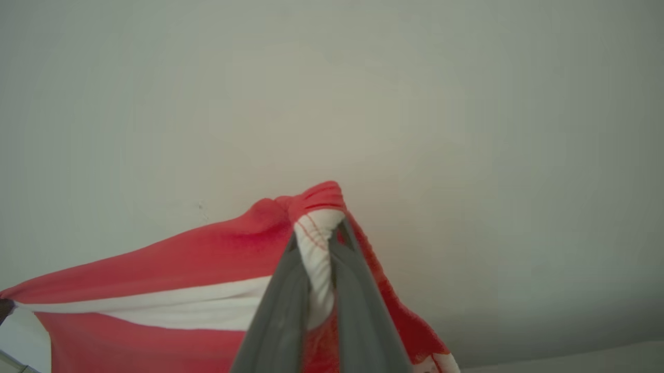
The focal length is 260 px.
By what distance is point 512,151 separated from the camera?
0.238 meters

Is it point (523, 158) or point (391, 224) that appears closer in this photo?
point (523, 158)

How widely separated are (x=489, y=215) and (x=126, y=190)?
51.2 centimetres

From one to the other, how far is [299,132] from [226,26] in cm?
15.4

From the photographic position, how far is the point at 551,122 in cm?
23.8

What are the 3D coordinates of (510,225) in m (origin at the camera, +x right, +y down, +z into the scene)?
(0.202, 0.021, 0.290)

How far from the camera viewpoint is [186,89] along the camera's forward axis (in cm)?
33.1

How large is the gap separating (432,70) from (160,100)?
351 mm

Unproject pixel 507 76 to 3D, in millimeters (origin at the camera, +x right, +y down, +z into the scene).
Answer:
(175, -133, 253)

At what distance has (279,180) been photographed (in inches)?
12.81

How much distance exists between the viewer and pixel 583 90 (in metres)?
0.245

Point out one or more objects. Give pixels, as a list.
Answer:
- garment (171,259)

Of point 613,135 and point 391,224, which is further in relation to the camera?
point 391,224

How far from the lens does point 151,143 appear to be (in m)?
0.362

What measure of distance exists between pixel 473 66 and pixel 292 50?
199mm

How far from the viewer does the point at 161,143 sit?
360 millimetres

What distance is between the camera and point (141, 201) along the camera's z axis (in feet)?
1.291

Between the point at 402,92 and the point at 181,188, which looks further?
the point at 181,188
